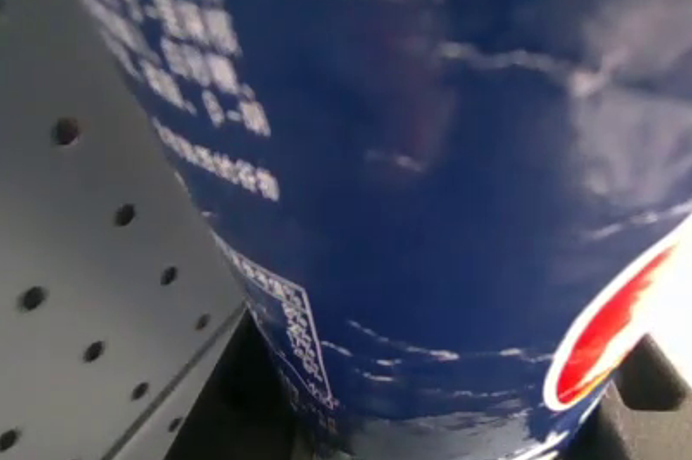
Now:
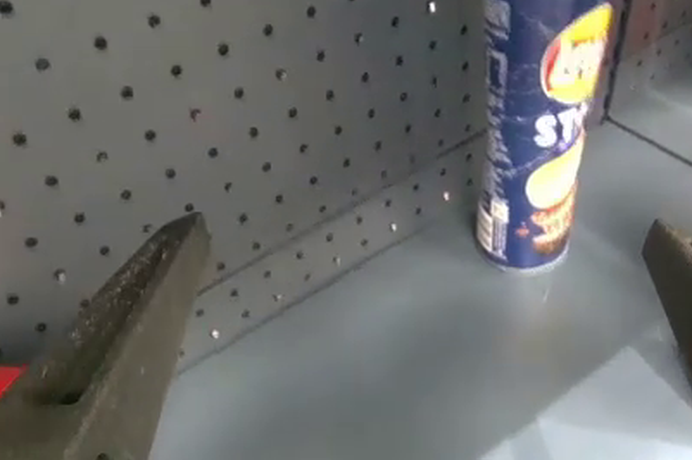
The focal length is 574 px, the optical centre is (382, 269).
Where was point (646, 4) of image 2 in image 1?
out of view
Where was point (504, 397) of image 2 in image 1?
out of view
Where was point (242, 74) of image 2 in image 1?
out of view
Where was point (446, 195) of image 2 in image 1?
hidden
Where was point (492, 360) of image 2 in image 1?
out of view
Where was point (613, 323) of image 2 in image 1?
out of view
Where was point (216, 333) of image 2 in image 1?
out of view
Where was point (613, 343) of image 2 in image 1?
out of view
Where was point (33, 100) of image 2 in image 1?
out of view
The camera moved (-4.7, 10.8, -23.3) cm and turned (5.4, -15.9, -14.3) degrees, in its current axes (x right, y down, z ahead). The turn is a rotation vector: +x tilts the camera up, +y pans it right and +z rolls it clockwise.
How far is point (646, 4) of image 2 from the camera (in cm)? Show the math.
In image 1: out of view, so can't triangulate
Depth ≈ 43.8 cm
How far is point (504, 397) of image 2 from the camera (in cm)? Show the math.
In image 1: out of view, so can't triangulate
Depth ≈ 33.9 cm
